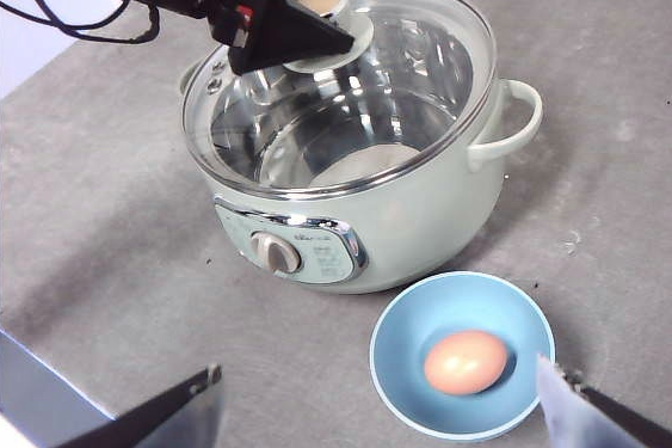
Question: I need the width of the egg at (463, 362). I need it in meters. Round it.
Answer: 0.06

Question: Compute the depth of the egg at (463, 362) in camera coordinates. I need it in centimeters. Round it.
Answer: 37

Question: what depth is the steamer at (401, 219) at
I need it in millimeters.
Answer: 365

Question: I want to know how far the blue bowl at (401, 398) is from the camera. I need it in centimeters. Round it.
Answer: 36

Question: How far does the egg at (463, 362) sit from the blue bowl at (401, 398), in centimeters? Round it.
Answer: 5

